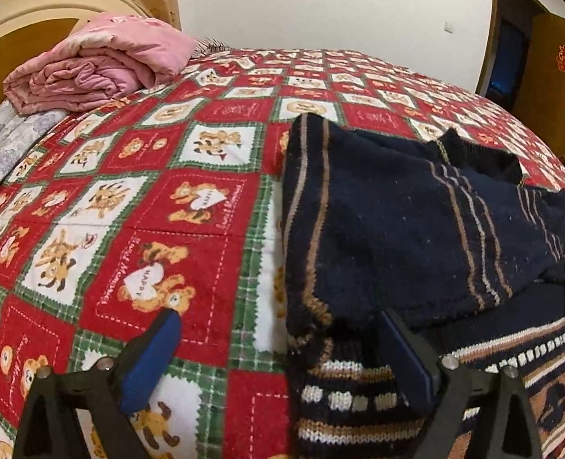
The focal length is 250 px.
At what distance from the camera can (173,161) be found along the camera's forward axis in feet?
0.725

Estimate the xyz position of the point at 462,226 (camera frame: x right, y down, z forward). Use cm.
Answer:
(12.8, -0.4, 14.3)

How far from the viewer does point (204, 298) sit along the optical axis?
0.126 meters

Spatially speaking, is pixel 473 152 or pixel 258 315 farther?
pixel 473 152

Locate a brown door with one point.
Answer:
(557, 69)

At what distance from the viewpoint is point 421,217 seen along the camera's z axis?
15.0cm

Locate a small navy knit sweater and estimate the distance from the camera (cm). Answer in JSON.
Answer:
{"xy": [397, 224], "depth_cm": 14.3}

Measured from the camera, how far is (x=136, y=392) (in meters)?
0.060

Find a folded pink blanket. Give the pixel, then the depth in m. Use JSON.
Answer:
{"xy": [100, 65], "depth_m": 0.343}

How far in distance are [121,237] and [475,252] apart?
0.804ft

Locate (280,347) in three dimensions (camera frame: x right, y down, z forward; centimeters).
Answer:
(-0.1, 5.6, 11.0)

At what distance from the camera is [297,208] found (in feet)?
0.506

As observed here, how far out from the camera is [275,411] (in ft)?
0.287

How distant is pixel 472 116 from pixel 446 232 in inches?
23.62

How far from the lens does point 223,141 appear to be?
0.244 m

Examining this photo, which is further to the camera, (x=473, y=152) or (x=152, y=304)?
(x=473, y=152)

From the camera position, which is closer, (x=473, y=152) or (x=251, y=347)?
(x=251, y=347)

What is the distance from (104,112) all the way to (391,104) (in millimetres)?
516

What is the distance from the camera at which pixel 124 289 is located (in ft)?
0.403

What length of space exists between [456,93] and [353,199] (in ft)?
3.282
